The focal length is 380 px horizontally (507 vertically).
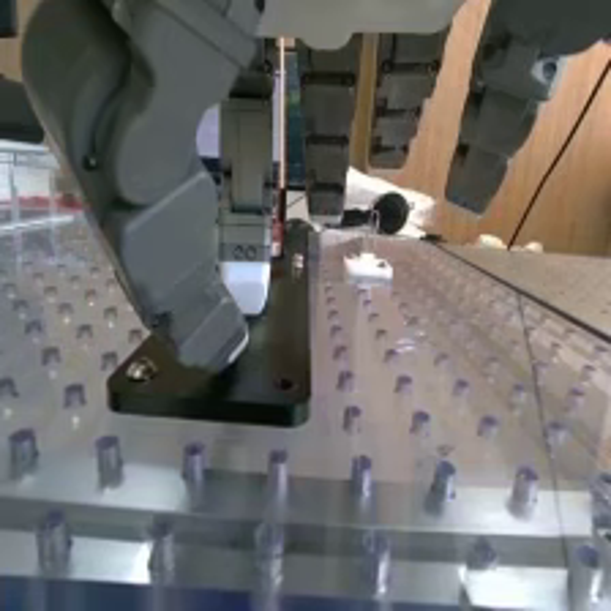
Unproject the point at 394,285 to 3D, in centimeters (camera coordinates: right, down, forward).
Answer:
(6.9, -1.2, 30.6)

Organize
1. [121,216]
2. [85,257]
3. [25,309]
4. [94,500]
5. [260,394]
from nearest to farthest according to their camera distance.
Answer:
[121,216], [94,500], [260,394], [25,309], [85,257]

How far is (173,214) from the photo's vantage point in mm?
74

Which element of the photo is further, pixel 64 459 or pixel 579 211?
pixel 579 211

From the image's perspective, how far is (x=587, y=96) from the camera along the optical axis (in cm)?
268.9

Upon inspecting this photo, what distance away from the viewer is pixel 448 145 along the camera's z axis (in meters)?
2.637

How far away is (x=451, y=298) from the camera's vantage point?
282 millimetres

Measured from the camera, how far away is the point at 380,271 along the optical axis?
325mm

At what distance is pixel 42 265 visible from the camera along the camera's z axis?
0.905ft

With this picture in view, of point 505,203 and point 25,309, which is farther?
point 505,203

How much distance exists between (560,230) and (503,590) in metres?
3.427

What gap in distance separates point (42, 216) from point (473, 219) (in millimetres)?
2788

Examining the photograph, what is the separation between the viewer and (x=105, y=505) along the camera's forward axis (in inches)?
3.60

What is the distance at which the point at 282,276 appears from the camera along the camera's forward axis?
26.6 cm

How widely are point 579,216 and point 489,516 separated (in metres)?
3.492

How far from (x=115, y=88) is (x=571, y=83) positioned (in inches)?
135.36

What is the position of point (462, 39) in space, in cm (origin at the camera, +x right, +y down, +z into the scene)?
(103.7, -135.5, 251.5)

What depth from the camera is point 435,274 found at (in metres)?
0.356

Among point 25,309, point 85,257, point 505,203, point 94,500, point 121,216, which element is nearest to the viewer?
point 121,216

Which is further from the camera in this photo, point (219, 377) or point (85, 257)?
point (85, 257)

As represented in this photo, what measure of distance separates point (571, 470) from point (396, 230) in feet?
3.507

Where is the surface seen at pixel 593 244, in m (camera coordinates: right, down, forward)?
(2.231, -0.357, 2.913)

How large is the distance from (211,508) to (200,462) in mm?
14
